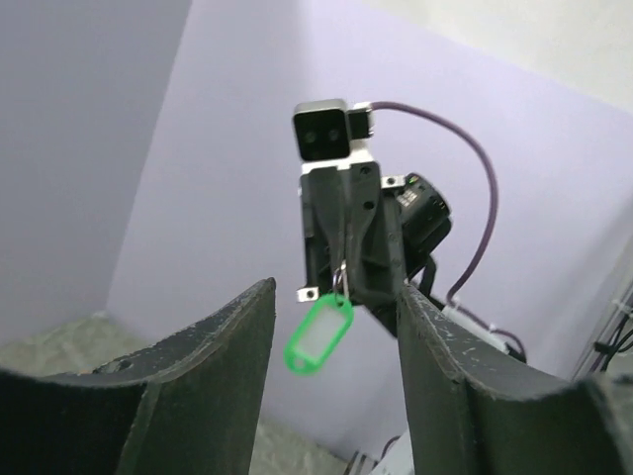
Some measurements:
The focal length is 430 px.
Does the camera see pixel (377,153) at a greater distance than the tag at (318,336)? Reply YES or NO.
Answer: YES
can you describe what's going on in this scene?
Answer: two dark gripper fingers reach in from the bottom, with a green-framed key tag on a metal ring between them. behind it is a black mechanical device with a cable looping off to the right. the background is a plain pale wall or panel, and the view is tilted.
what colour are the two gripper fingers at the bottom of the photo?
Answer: black
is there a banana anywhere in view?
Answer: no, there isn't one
